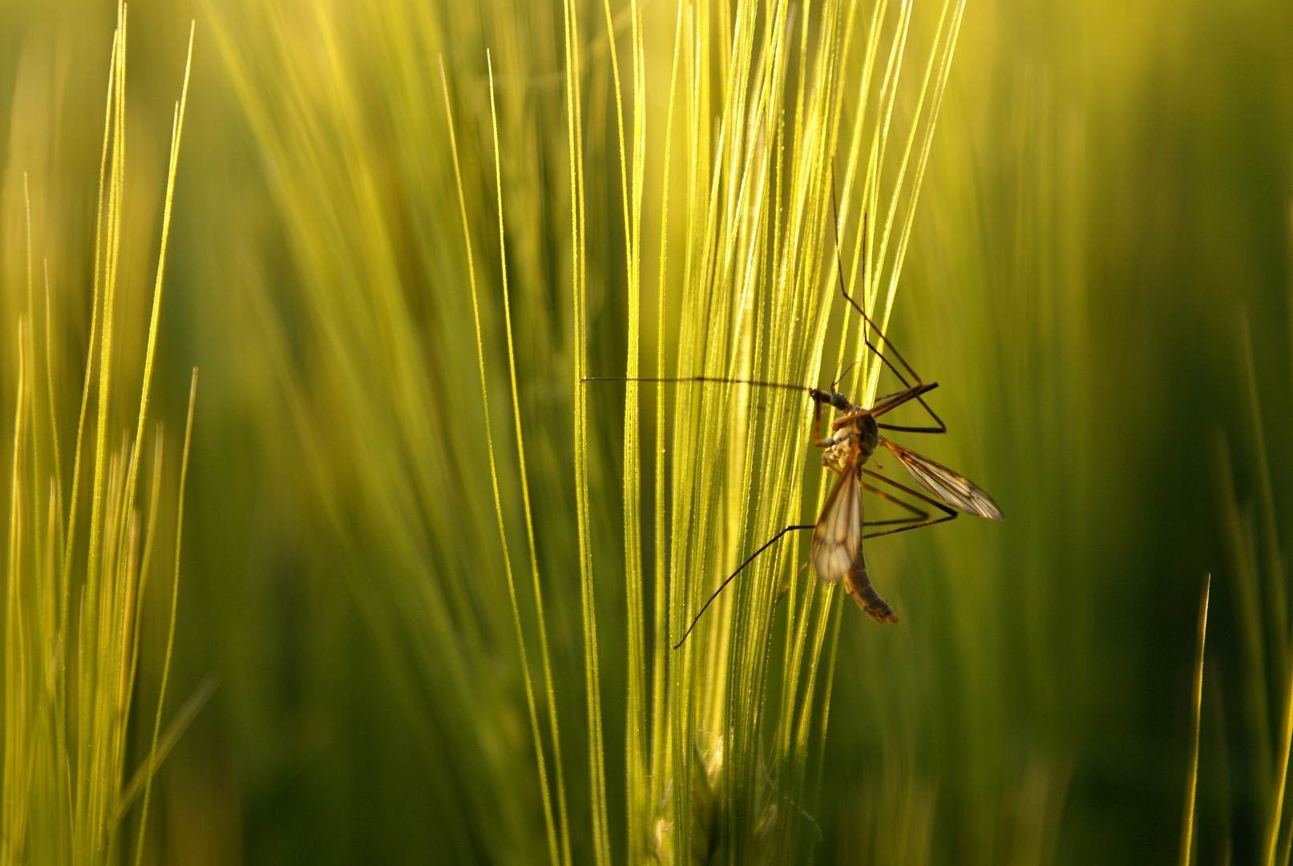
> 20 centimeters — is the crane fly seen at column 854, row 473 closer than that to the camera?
yes
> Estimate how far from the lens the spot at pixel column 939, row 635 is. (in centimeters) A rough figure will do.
approximately 11 centimeters
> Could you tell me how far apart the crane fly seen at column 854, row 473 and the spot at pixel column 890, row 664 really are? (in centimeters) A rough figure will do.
approximately 3 centimeters
